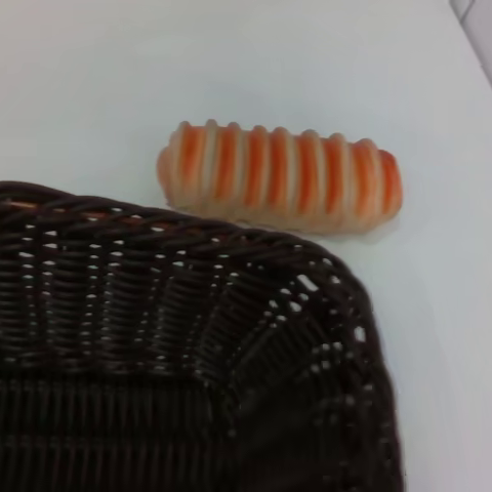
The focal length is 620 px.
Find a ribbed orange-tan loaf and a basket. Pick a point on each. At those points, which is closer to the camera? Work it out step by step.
Ribbed orange-tan loaf: pixel (310, 183), depth ≈ 34.1 cm
Basket: pixel (108, 343), depth ≈ 28.0 cm
Depths: 28.0 < 34.1
Closer: basket
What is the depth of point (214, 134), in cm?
34.0
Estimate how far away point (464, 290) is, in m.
0.378
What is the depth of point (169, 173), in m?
0.331
